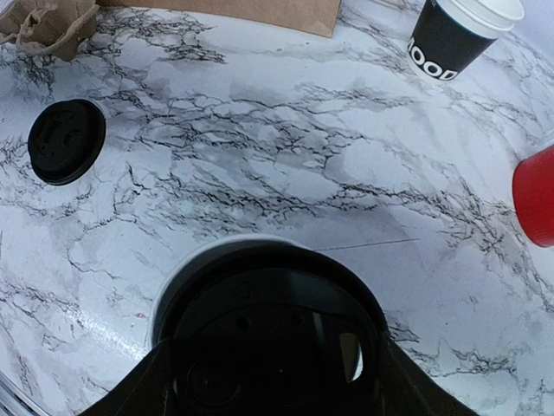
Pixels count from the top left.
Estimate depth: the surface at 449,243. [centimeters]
About 23.2 cm from the camera.
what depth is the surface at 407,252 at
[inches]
Somewhere near 9.0 in.
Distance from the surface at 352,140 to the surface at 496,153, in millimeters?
Approximately 175 mm.
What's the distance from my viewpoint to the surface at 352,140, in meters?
About 0.251 m.
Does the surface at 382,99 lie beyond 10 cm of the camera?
yep
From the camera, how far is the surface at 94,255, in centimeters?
It's roughly 21.8 cm from the lens.
